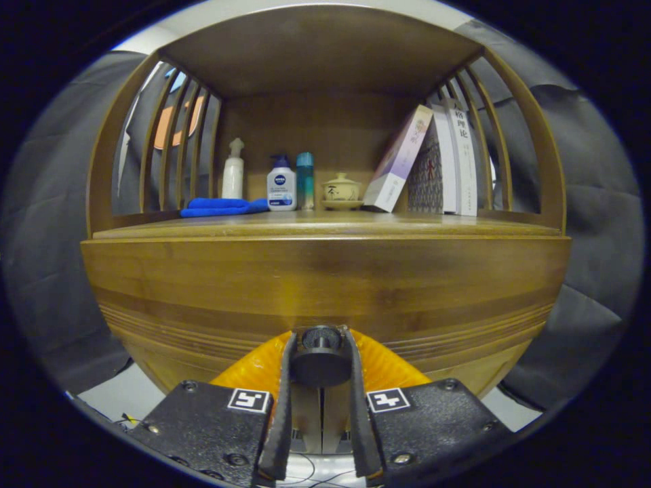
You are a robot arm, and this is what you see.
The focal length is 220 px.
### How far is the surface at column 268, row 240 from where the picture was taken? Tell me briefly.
5.2 inches from the camera.

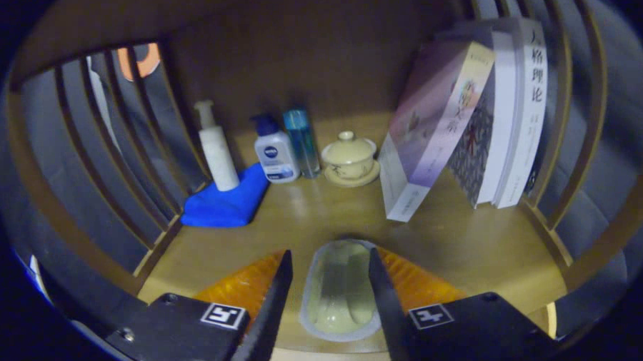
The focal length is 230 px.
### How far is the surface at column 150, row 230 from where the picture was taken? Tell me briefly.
10.8 inches from the camera.

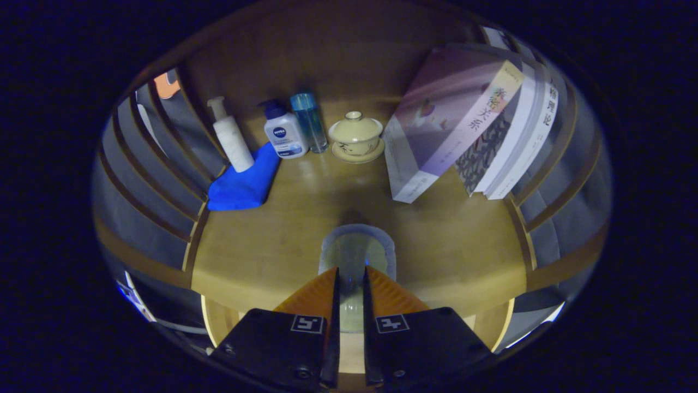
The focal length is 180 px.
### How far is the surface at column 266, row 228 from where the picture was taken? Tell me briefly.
9.0 inches from the camera.

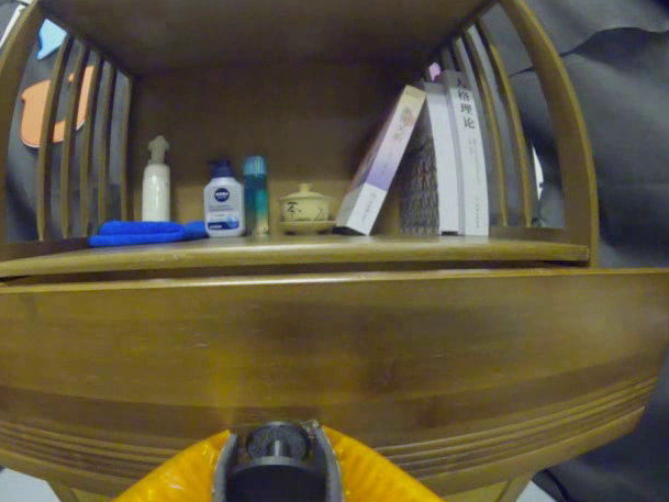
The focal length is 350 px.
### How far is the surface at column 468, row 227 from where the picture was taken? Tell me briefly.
16.7 inches from the camera.

